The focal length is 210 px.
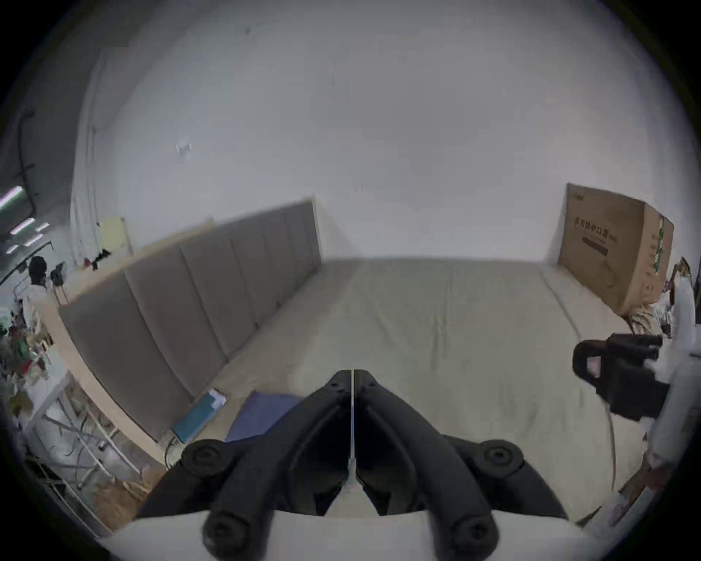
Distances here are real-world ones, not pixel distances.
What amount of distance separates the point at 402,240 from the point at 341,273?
37.5cm

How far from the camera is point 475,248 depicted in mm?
1009

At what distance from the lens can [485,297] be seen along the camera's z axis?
0.688 meters

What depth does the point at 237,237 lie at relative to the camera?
59.8 centimetres

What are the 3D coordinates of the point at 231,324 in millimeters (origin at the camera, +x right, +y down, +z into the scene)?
(-366, 131, 563)

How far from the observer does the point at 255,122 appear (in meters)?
0.947

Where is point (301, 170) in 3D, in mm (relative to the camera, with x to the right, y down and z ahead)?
(-280, -627, 1041)

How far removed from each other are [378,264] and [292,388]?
2.770 feet

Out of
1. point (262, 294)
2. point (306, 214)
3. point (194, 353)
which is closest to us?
point (194, 353)

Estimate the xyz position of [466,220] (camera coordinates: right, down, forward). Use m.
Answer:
(0.612, -0.326, 0.962)

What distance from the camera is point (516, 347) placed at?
17.07 inches

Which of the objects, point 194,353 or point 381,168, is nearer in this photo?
point 194,353

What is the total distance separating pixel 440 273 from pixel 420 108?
0.852m

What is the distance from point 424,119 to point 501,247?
2.628 ft

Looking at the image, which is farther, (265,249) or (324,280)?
(324,280)

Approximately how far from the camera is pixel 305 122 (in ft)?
2.990

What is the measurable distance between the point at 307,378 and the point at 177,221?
1900 mm

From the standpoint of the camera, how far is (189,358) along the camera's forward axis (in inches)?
15.81

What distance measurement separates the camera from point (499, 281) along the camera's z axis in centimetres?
78.5

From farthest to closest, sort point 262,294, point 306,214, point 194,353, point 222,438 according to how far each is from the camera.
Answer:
point 306,214
point 262,294
point 194,353
point 222,438

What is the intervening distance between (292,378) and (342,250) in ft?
2.777

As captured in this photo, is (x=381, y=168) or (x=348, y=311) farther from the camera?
(x=381, y=168)

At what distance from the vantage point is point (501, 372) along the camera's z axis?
37.9 centimetres
